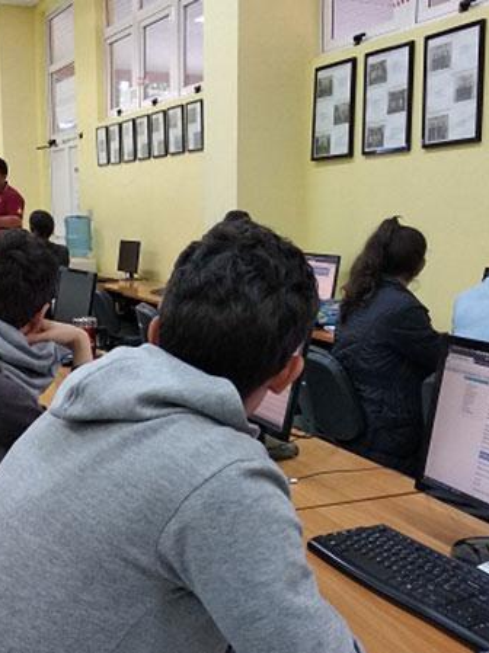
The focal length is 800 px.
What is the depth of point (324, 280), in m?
4.566
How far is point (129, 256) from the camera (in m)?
6.473
